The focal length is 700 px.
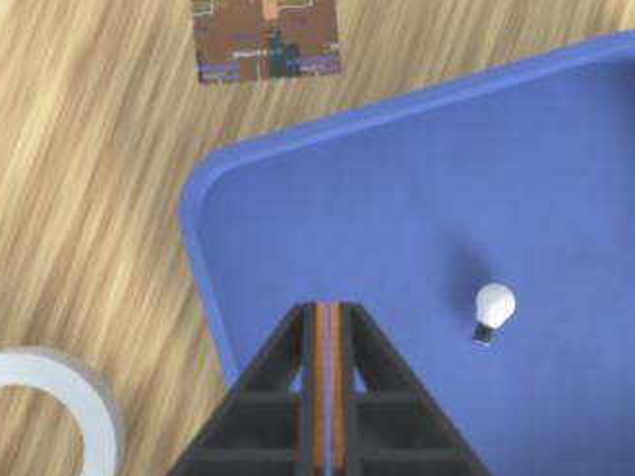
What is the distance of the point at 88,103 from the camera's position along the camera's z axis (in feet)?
1.348

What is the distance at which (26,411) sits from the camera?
412mm

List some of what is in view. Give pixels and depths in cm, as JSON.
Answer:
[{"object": "tray", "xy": [595, 267], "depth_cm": 42.7}, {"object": "card", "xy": [266, 33], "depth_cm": 41.5}, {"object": "bulb", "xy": [492, 310], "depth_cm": 40.4}]

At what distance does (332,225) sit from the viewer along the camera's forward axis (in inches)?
16.43

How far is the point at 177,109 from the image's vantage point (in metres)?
0.414

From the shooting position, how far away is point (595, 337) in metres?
0.428

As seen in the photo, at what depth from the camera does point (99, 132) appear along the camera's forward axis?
0.411 meters

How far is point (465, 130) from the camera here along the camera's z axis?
0.421 metres

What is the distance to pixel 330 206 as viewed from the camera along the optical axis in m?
0.417
